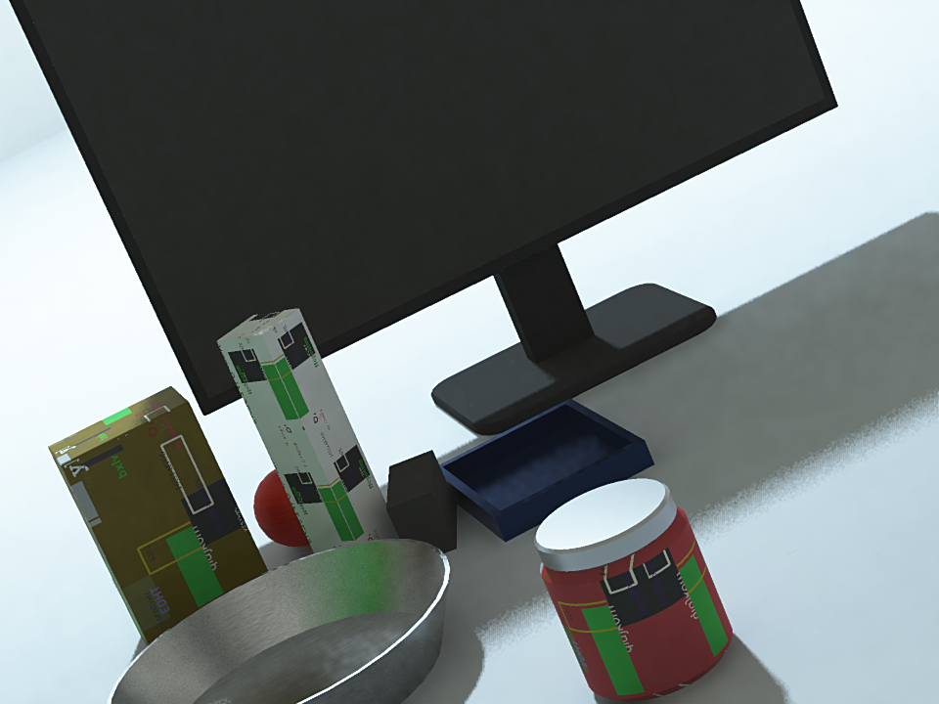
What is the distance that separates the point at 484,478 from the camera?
1.724 m

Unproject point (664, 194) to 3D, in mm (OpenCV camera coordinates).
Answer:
(192, -156, 2272)

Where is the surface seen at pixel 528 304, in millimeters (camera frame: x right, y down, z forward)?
(49, -39, 1892)

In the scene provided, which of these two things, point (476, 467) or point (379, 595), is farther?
point (476, 467)

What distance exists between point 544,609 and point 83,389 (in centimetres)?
110.2

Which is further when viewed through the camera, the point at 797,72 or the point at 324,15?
the point at 797,72

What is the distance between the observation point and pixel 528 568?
5.057 ft

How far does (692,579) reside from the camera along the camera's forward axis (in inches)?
50.74

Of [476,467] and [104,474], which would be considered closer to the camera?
[104,474]

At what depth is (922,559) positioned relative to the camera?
132.7 cm

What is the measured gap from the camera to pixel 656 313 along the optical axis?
6.241 ft

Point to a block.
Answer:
(422, 502)

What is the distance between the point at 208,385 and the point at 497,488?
0.875ft

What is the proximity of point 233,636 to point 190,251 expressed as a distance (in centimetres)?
34.9

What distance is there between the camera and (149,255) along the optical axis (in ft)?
5.850

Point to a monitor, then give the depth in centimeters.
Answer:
(413, 161), 183.1 centimeters

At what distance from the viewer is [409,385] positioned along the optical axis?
2.021 m

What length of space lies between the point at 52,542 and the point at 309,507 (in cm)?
45.4

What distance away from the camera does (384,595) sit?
5.118 feet
